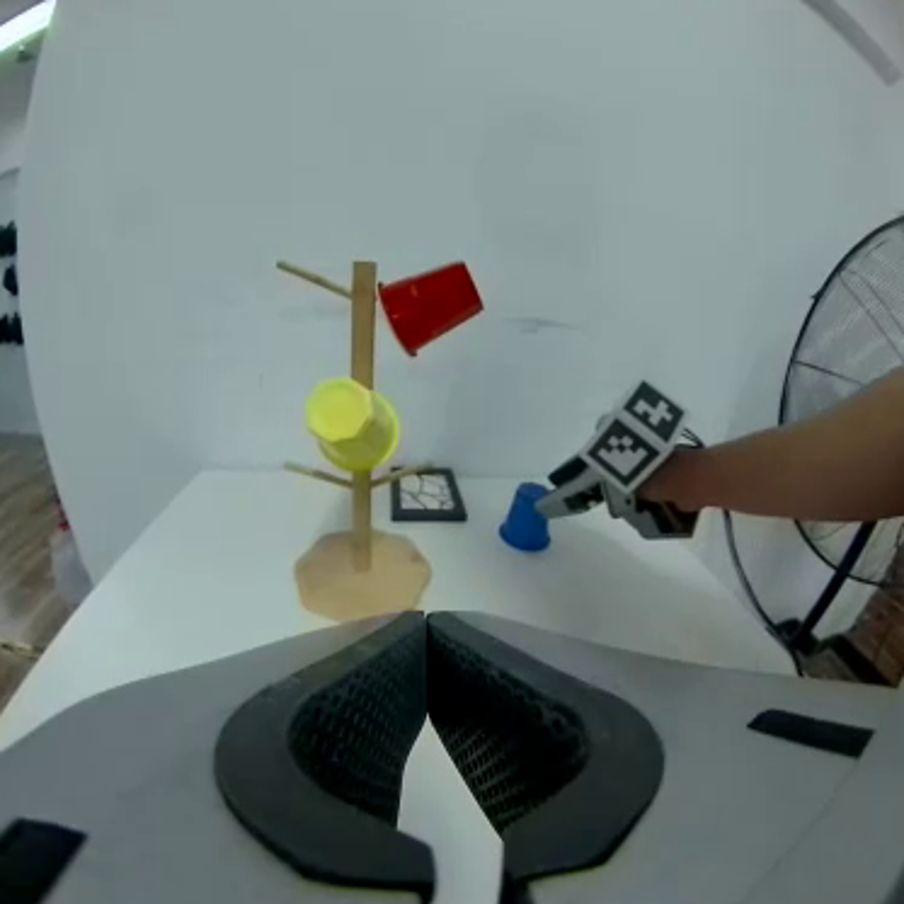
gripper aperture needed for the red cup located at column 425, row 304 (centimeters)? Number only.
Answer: 5.3
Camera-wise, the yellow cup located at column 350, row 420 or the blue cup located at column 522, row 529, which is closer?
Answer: yellow cup
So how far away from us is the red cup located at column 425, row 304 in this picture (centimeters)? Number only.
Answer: 29.1
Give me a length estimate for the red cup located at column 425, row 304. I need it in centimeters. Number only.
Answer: 7.7
